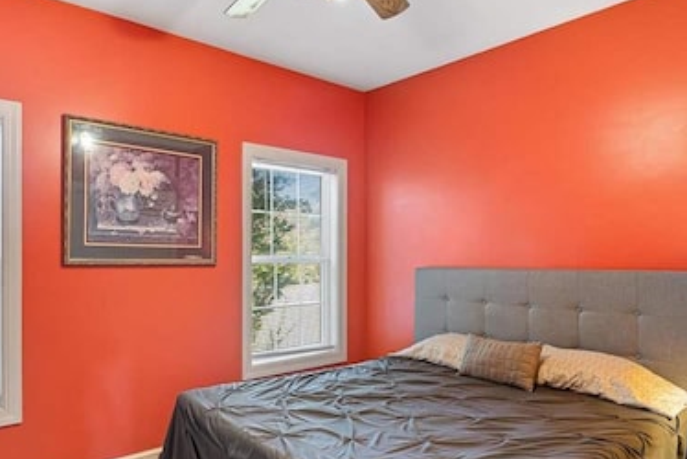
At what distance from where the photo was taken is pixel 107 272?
9.11ft

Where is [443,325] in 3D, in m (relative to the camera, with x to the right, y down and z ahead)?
(0.67, 0.68, 3.69)

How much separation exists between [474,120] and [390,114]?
757 mm

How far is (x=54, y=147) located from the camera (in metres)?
2.58

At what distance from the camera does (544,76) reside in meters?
3.44

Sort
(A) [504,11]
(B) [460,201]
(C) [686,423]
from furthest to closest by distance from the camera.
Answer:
(B) [460,201], (A) [504,11], (C) [686,423]

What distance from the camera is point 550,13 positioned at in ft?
10.5

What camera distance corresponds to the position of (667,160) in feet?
9.86

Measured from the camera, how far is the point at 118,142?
2.83 m

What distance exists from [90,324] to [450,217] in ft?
8.40

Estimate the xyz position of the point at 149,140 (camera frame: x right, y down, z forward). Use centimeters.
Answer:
(-119, -54, 297)

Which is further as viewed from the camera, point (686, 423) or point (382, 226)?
point (382, 226)

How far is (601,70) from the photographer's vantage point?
3.22 m

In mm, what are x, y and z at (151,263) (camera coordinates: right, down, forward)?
(-1191, 209, 2969)

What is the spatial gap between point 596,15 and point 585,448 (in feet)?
8.03

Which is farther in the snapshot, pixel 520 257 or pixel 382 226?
pixel 382 226

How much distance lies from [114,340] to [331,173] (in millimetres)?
2159

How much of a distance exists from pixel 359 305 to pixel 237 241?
52.9 inches

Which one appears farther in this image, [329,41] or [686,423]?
[329,41]

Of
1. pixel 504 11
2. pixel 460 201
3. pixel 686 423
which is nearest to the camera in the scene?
pixel 686 423

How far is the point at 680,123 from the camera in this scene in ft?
9.73

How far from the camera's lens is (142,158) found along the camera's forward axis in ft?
9.66

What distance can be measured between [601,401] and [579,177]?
133 cm
